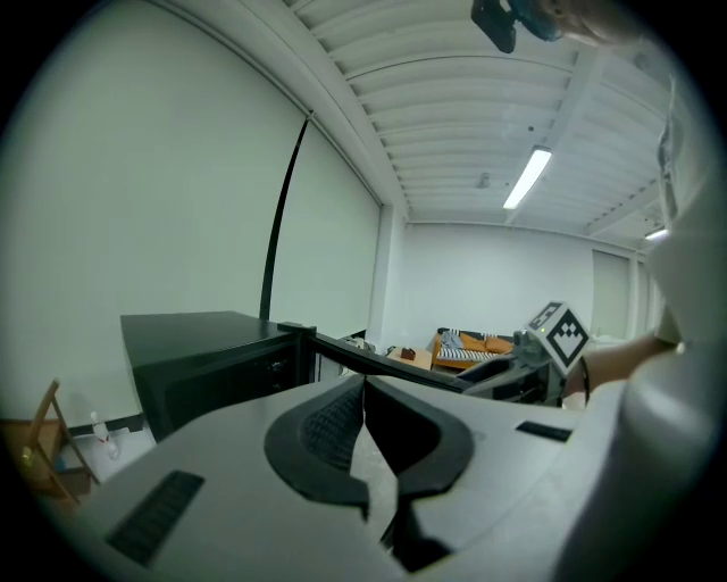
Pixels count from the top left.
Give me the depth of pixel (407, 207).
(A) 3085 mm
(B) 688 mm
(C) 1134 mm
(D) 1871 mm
(A)
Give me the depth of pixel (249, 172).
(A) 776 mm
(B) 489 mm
(A)
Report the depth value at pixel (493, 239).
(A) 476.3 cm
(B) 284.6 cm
(B)
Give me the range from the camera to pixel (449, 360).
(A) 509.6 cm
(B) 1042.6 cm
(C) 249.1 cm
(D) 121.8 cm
(C)
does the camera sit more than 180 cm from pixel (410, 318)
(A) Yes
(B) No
(A)
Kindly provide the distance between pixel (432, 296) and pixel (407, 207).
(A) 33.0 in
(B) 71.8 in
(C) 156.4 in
(B)
